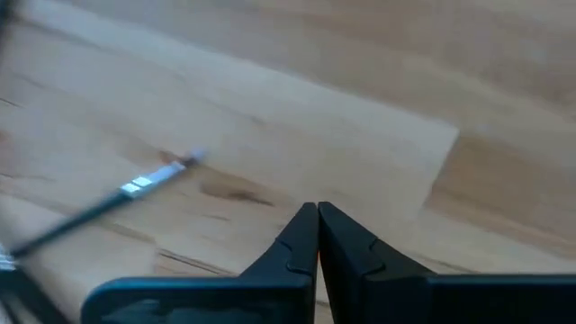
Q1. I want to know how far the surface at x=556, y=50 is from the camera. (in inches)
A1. In camera coordinates, the surface at x=556, y=50 has a depth of 3.4in.

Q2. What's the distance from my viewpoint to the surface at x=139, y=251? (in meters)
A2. The camera sees the surface at x=139, y=251 at a depth of 0.139m.

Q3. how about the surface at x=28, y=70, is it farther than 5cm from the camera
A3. yep

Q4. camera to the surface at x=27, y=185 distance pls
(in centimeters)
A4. The surface at x=27, y=185 appears at a camera distance of 13.8cm.

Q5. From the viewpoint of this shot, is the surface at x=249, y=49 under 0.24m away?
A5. yep

